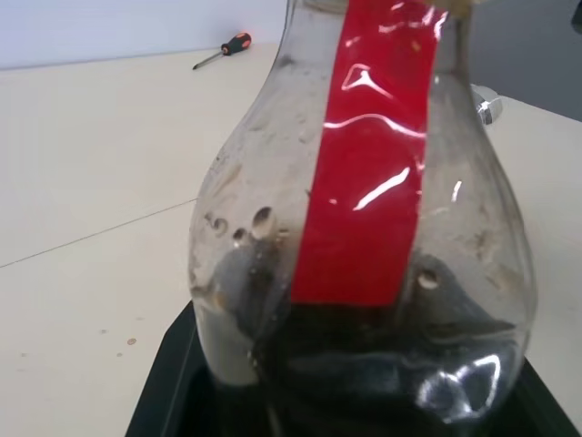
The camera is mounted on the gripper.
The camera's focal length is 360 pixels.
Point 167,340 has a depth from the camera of 3 inches.
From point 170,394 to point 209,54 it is 26 inches.
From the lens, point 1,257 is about 9 inches away.
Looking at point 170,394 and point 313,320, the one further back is point 313,320.
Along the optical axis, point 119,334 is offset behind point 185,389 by 5 inches.
